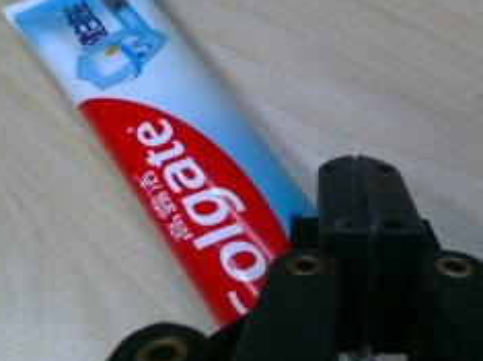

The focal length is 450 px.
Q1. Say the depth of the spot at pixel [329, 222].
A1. 3.1 inches

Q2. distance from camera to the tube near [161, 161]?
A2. 5.5 inches

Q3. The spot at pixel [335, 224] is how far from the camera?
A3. 3.1 inches

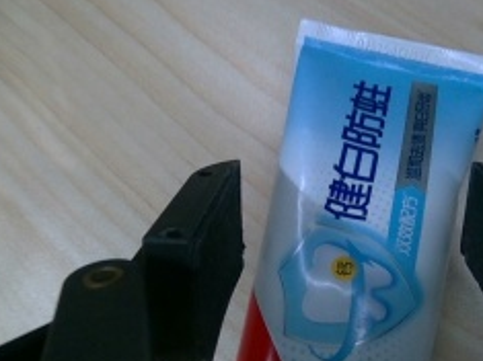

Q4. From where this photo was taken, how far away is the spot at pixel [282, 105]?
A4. 5.4 inches

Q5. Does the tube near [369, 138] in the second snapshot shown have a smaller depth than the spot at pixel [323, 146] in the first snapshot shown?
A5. yep

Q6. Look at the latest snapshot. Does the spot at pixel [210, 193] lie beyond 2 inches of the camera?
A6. yep

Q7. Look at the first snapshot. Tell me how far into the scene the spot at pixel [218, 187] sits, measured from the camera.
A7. 5.1 inches

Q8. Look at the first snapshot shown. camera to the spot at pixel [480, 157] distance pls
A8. 5.5 inches

